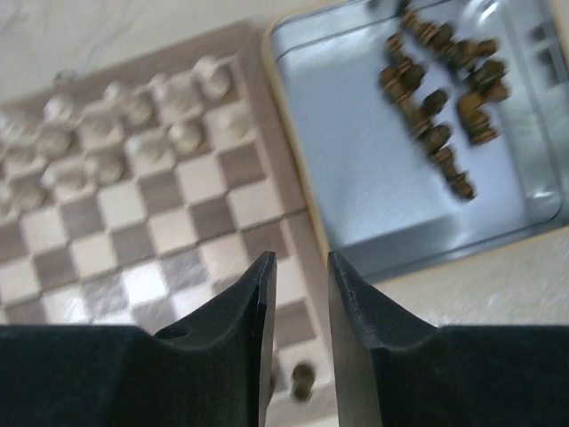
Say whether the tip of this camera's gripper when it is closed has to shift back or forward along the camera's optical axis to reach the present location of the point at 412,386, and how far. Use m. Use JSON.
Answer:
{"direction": "back", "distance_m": 0.104}

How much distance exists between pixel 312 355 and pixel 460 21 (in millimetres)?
270

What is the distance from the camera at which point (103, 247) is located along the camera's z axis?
0.285 metres

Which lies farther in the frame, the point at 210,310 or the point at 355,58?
the point at 355,58

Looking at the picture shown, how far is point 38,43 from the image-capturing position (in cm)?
32.2

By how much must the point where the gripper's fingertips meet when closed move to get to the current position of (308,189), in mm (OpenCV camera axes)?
(9, -33, 101)

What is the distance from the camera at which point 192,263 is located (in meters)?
0.278

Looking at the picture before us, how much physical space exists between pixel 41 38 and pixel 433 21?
0.307 meters

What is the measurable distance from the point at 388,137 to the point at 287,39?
4.09 inches

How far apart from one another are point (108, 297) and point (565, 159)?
339 mm

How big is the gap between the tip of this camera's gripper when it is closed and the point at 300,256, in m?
0.122

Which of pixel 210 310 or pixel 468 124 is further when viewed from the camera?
pixel 468 124

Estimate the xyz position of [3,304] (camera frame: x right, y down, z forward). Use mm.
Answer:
(-206, 67, 291)

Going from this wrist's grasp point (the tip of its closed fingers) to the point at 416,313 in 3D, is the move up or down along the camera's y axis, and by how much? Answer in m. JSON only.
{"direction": "down", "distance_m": 0.059}

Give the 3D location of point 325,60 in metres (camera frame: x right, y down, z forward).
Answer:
(0.032, -0.116, 0.295)

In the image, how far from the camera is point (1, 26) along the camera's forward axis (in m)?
0.326

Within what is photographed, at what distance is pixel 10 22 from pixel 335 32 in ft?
0.864

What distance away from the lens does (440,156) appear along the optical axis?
27.1cm

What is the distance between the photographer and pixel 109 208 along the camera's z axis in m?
0.285

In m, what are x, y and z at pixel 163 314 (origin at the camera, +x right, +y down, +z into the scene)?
(-0.086, 0.072, 0.279)

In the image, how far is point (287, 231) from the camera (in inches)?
10.71

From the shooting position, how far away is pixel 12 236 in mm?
291

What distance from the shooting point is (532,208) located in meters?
0.277

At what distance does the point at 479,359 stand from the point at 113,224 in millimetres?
289

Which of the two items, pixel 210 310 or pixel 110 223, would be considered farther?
pixel 110 223
